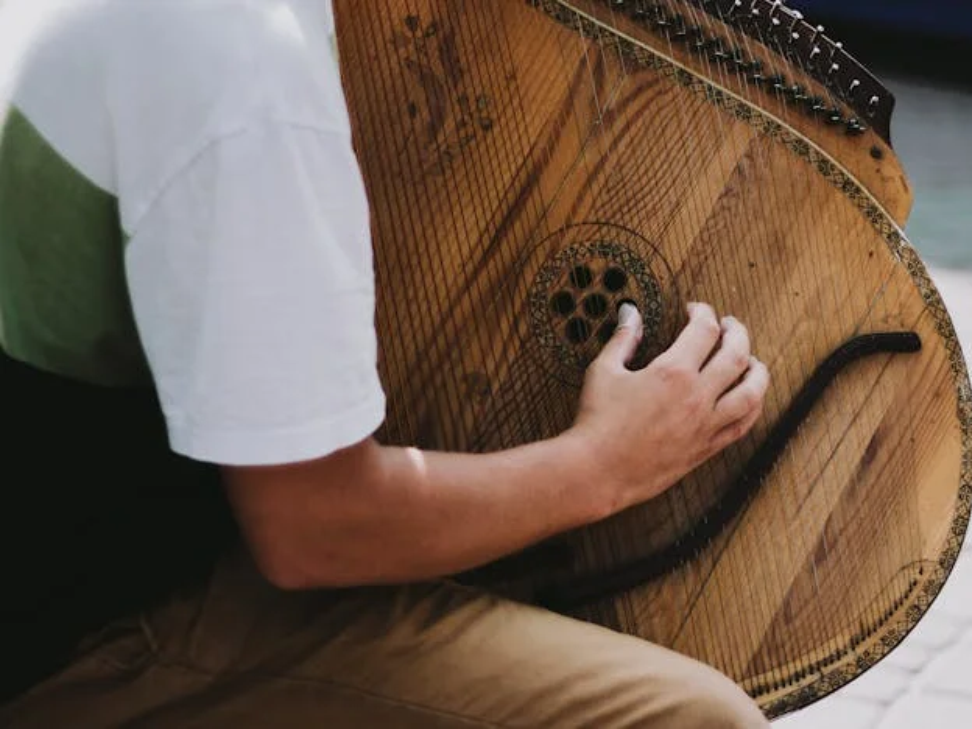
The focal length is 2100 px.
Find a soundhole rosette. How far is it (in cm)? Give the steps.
Pixel: (595, 296)
Edge pixels: (531, 346), (658, 251)
Size in the image = √((658 - 531)² + (346 - 251)²) = 159 px
Actual size ≈ 10.0 cm
Distance from the camera = focal length × actual size / size in the image = 2100 × 10.0 / 159 = 132.1 cm
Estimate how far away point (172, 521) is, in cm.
117.9
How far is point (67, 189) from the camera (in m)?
1.060
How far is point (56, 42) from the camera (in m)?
1.049
